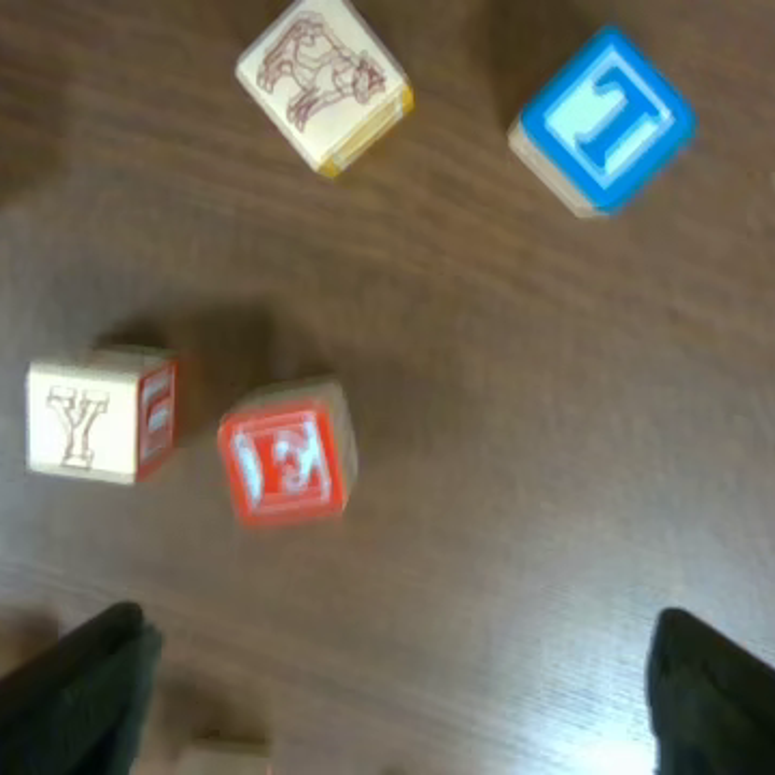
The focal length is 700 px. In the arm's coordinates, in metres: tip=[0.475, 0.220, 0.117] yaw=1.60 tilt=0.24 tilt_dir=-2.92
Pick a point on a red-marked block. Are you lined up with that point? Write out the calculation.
Red-marked block: pixel (289, 455)
Spot straight below the gripper: (417, 426)
Error right in the picture ~ -0.033 m
Error up in the picture ~ -0.001 m
Picture right, in the arm's axes = (cos(yaw), sin(yaw)) = (cos(1.60), sin(1.60)) = (-0.029, 1.000)
Picture up, in the arm's axes = (-sin(yaw), cos(yaw)) = (-1.000, -0.029)
Move = error right * picture right + error up * picture up = -0.033 * (-0.029, 1.000) + (-0.001) * (-1.000, -0.029) = (0.002, -0.033) m
Goal = tip + move = (0.475, 0.220) + (0.002, -0.033) = (0.477, 0.187) m
Length of the move = sqrt(0.002**2 + (-0.033)**2) = 0.033 m
Lined up (within 0.02 m)? 0.033 >= 0.02, so no
